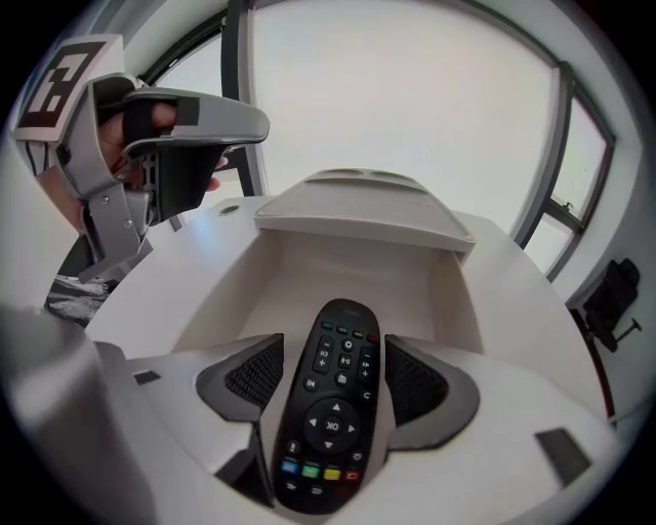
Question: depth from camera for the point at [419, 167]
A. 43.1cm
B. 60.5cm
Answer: B

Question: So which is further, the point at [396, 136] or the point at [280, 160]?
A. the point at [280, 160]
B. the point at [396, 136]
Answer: A

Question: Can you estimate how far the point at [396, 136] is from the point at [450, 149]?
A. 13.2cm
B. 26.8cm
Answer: B

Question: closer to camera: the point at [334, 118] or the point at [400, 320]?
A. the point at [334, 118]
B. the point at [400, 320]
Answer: B

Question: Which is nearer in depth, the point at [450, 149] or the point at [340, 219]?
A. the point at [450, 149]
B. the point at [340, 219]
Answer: B

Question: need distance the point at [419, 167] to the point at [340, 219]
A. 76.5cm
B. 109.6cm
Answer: A

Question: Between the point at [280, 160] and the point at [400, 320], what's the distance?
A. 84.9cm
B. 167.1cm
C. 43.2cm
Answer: A

